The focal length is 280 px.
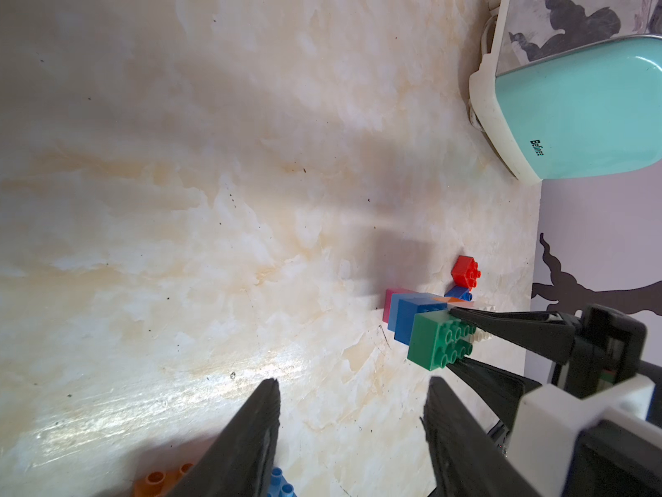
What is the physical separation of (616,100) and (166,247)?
1.444ft

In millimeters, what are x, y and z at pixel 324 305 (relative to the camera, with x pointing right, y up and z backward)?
(-5, -43, -229)

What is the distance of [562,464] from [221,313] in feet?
0.577

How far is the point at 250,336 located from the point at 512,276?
20.25 inches

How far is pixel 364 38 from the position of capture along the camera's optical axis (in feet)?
0.751

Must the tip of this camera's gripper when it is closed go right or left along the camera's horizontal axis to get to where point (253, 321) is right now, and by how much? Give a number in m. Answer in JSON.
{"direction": "left", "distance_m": 0.058}

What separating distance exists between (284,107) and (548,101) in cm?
31.3

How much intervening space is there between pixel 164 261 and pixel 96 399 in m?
0.068

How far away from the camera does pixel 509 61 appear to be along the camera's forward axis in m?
0.304

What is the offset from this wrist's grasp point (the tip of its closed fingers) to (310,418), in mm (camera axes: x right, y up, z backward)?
(-23, -81, -135)

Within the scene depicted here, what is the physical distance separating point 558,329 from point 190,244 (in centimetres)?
22.4

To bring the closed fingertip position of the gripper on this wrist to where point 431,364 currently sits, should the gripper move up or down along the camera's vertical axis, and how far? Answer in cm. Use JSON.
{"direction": "down", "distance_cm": 2.7}

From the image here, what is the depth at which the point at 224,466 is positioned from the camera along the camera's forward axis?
0.208 feet

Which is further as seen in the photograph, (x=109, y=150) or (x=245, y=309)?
(x=245, y=309)

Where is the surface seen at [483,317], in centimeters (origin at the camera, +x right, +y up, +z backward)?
(11.1, -4.7, -19.5)

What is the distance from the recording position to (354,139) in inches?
9.16

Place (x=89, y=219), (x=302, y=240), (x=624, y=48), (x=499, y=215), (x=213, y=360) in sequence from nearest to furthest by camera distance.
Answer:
(x=89, y=219) → (x=213, y=360) → (x=302, y=240) → (x=624, y=48) → (x=499, y=215)

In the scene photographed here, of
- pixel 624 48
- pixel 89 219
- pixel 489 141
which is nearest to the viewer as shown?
pixel 89 219

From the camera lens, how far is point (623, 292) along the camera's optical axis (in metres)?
0.547

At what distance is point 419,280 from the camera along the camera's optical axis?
314mm

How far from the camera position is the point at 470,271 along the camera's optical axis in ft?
1.155

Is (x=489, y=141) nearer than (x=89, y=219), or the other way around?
(x=89, y=219)

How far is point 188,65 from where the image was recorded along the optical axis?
0.503ft

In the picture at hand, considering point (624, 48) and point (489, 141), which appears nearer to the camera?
point (624, 48)

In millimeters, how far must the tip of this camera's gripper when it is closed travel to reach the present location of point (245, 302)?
111

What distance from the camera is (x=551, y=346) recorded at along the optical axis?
16.5cm

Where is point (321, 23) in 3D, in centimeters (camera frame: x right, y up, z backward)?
(-0.7, 15.6, -20.2)
